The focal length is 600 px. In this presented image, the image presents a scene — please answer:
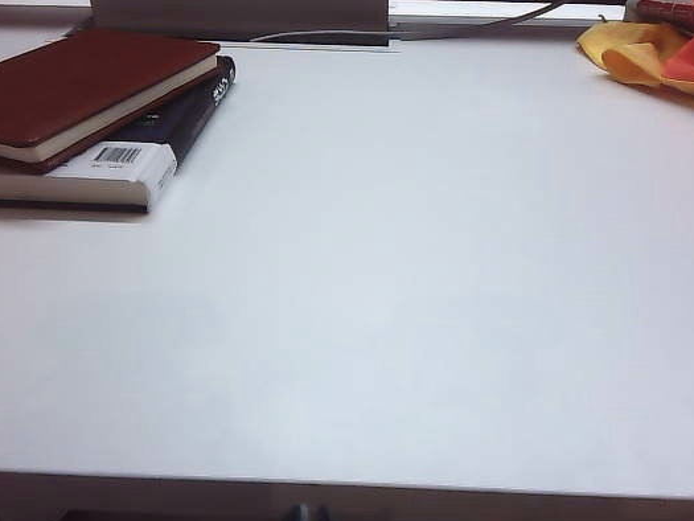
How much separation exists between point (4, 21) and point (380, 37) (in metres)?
0.453

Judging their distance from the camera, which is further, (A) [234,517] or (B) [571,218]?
(B) [571,218]

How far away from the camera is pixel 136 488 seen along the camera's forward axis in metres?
0.232

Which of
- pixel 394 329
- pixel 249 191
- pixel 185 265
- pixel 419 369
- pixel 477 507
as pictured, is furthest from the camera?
pixel 249 191

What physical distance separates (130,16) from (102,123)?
417 millimetres

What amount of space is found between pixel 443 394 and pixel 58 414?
0.165 m

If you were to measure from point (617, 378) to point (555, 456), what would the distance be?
0.059 meters

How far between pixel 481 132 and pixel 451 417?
0.995ft

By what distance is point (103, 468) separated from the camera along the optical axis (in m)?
0.234

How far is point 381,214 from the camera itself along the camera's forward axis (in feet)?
1.282

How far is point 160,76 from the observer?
46.5cm

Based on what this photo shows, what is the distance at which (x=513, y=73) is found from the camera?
0.614m

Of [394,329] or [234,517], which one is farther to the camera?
[394,329]

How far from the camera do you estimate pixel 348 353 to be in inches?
11.27

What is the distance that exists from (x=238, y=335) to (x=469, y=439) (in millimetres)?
122

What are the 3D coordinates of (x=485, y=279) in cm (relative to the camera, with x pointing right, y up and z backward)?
(7.8, -1.1, -33.4)

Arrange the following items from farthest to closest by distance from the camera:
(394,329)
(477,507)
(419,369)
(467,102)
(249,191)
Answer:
(467,102)
(249,191)
(394,329)
(419,369)
(477,507)

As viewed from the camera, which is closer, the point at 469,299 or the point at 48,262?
the point at 469,299

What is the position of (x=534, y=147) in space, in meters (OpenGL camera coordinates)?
(0.148, 0.089, -0.473)

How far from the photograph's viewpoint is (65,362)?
0.921 feet

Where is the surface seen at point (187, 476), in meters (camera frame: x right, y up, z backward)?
(-0.061, -0.083, -0.232)

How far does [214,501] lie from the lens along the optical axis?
0.758 feet

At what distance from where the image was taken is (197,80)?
19.91 inches
